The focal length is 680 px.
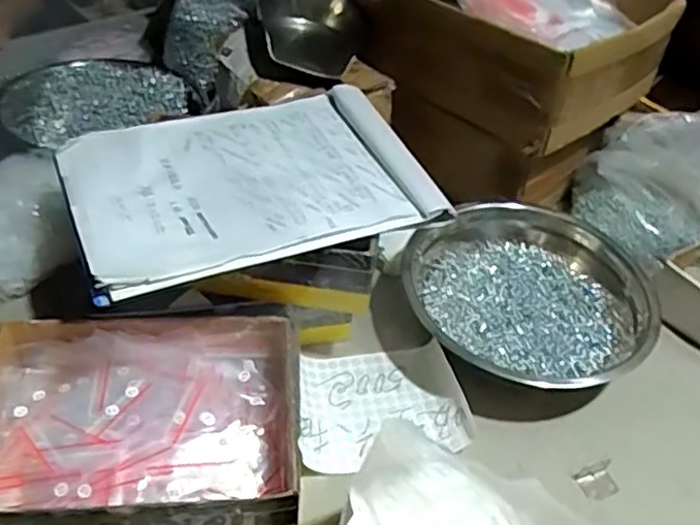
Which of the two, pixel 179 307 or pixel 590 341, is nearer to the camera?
pixel 179 307

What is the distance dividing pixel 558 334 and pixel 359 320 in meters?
0.206

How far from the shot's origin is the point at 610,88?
0.756 m

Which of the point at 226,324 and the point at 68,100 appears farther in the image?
the point at 68,100

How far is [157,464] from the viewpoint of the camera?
20.66 inches

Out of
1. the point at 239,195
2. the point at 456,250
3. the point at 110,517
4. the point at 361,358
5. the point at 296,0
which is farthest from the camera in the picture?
the point at 296,0

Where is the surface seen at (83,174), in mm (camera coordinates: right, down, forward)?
(-233, -76, 591)

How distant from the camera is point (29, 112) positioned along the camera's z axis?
0.845 meters

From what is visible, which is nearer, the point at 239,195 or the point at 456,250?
the point at 239,195

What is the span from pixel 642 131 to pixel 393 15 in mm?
330

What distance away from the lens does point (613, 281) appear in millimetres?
726

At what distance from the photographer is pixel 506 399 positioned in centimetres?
65.3

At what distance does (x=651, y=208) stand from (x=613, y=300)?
13.2 cm

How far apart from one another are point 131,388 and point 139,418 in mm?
33

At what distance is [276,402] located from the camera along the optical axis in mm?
589

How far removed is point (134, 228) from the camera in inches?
21.52

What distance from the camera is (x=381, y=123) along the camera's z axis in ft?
2.379

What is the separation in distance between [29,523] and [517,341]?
18.12 inches

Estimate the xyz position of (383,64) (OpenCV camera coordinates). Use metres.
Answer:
(0.043, -0.252, 0.861)

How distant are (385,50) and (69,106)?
407 millimetres

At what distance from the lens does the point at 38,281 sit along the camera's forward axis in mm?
678

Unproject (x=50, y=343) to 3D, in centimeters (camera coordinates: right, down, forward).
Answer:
(-25.9, 7.1, 58.6)

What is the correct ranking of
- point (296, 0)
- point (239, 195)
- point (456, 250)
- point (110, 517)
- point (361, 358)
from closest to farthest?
point (110, 517), point (239, 195), point (361, 358), point (456, 250), point (296, 0)
